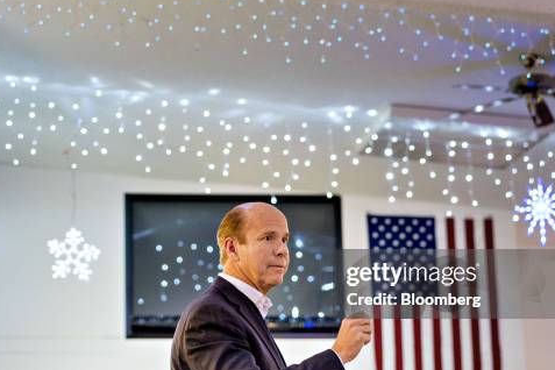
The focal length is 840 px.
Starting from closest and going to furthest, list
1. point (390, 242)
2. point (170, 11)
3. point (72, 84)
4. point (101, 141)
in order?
point (170, 11), point (72, 84), point (101, 141), point (390, 242)

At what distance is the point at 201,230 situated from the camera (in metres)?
7.17

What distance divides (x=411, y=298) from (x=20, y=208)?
5376 mm

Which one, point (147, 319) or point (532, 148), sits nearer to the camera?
point (532, 148)

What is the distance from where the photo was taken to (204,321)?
6.05 ft

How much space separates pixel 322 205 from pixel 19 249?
8.63 ft

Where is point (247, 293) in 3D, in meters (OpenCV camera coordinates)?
(-0.07, 0.25, 1.96)

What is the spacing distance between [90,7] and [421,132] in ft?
8.20

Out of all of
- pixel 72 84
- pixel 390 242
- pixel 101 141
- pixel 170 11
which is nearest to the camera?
pixel 170 11

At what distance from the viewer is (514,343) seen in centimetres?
739

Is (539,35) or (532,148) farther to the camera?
(532,148)

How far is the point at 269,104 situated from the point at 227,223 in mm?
3336

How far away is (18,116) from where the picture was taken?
5600 millimetres

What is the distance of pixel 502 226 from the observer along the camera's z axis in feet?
24.8

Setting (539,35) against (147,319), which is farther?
(147,319)

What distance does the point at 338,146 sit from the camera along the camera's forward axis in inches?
237

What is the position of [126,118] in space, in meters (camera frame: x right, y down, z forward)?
(-1.01, -0.45, 5.66)

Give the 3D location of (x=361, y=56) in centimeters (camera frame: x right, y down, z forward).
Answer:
(44, -68, 447)

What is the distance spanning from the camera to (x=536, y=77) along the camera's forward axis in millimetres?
4506

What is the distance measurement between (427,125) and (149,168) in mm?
2538

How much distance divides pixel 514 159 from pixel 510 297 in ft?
11.3

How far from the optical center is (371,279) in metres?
2.47

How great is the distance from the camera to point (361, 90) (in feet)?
16.4
